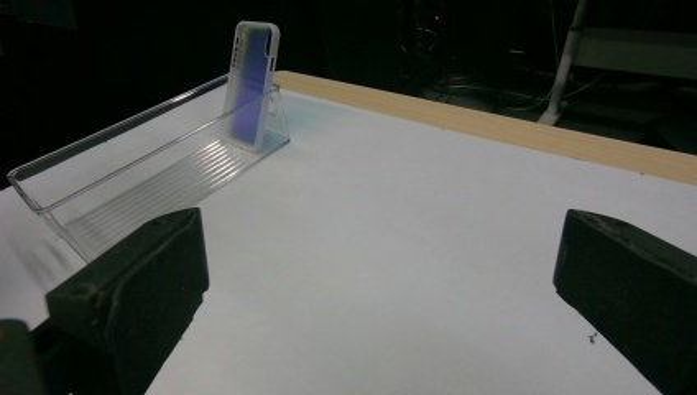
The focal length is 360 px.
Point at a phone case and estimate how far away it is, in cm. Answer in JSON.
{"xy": [257, 35], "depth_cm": 40.9}
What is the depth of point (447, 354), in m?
0.227
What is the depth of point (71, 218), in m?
0.376
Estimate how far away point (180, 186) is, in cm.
39.8
